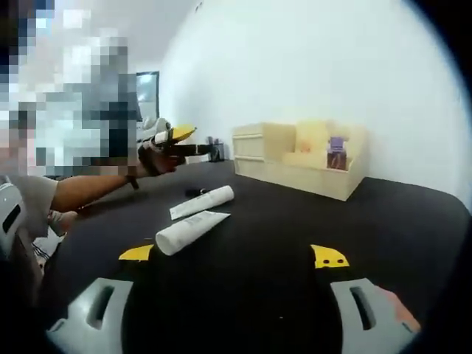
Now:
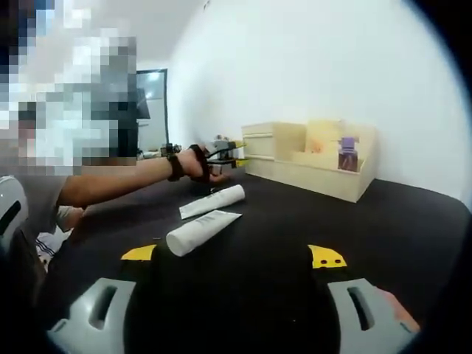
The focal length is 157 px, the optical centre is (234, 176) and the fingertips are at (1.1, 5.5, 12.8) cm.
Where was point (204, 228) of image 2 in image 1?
[193, 228]
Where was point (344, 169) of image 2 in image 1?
[332, 167]
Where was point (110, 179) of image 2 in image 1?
[102, 179]
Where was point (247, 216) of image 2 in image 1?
[236, 216]
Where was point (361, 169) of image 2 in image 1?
[350, 167]
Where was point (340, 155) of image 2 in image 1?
[329, 154]
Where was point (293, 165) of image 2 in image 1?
[283, 165]
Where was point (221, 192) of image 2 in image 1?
[210, 192]
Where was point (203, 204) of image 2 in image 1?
[193, 205]
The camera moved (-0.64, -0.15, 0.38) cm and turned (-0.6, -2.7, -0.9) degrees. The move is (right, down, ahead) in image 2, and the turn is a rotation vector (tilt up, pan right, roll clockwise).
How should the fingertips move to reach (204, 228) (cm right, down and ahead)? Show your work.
Same point in image 1: (193, 228)
Lens distortion: small
With the camera's turn undone = (193, 228) rotated by (0.6, 2.7, 0.9) degrees = (200, 225)
Shift in x = 200 − 204 = -4 px, too small to triangulate
Depth by eye ≈ 16.2 cm
Right of the camera ≈ -3.3 cm
Down from the camera ≈ 5.6 cm
Offset = (right, down, depth) − fingertips = (-3.3, 5.6, 16.2) − (1.1, 5.5, 12.8) = (-4.4, 0.1, 3.4) cm
Between the fingers? no
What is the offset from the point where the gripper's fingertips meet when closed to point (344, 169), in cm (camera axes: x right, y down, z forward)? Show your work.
Same point in image 1: (332, 167)
Lens distortion: too large to triangulate
Depth by eye ≈ 23.8 cm
Right of the camera ≈ 20.3 cm
Down from the camera ≈ -1.4 cm
Offset = (right, down, depth) − fingertips = (20.3, -1.4, 23.8) − (1.1, 5.5, 12.8) = (19.2, -6.9, 11.0) cm
Between the fingers? no
